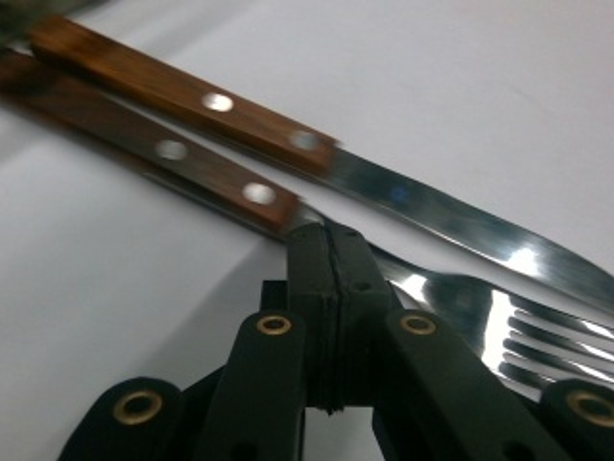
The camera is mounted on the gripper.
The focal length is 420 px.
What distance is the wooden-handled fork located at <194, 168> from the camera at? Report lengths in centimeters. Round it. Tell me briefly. The estimated depth of the wooden-handled fork located at <194, 168> from the camera is 11 centimeters.
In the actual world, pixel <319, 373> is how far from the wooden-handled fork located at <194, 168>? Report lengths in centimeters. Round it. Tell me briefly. Pixel <319, 373> and the wooden-handled fork located at <194, 168> are 6 centimeters apart.
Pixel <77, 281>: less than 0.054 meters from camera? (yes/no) No.
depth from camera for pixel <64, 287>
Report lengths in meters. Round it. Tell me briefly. The camera sees pixel <64, 287> at a depth of 0.10 meters.
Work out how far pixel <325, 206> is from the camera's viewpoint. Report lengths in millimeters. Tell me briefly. Seen from the camera, pixel <325, 206> lies at a depth of 124 millimeters.
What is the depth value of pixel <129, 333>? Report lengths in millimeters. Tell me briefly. Pixel <129, 333> appears at a camera distance of 100 millimeters.
